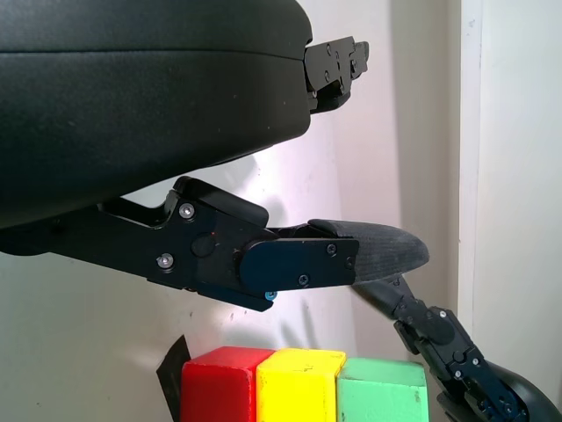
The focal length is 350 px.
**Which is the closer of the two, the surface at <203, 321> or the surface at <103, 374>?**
surface at <103, 374>

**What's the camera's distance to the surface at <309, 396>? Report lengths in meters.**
0.174

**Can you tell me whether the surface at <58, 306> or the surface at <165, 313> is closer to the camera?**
surface at <58, 306>

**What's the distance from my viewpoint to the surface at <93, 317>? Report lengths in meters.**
0.148

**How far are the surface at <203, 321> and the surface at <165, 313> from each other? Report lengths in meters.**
0.035

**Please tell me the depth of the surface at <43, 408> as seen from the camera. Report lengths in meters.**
0.129

